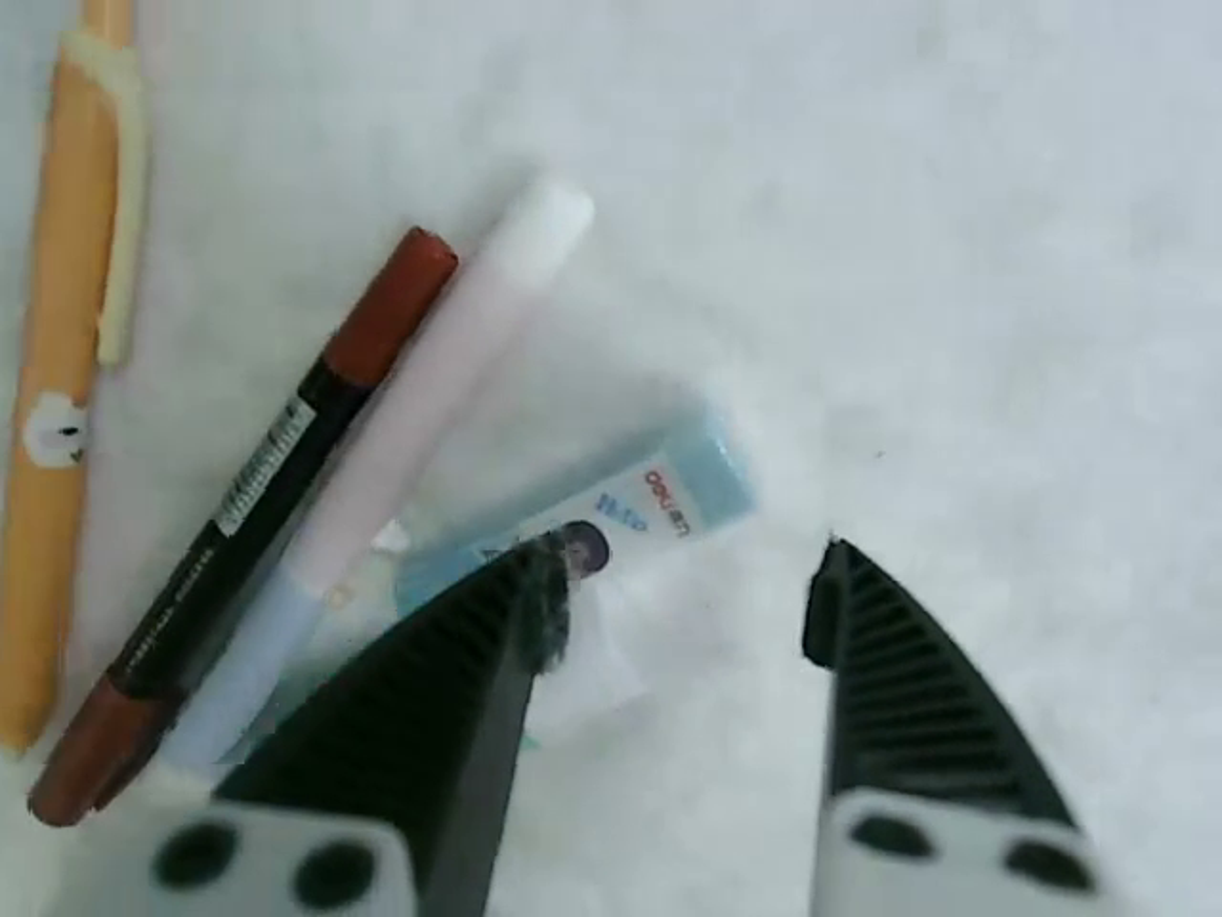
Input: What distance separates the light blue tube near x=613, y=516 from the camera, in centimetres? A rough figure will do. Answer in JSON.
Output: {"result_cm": 16}
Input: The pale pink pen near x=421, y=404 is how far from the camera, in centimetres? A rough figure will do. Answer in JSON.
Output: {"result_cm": 16}
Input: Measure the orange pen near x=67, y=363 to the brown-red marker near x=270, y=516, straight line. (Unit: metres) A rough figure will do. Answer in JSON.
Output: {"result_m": 0.05}
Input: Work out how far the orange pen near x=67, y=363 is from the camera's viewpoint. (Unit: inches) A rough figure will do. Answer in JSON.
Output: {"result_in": 6}
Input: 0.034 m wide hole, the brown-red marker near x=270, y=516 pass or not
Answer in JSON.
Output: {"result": true}
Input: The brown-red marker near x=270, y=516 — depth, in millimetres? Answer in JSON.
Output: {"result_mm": 162}
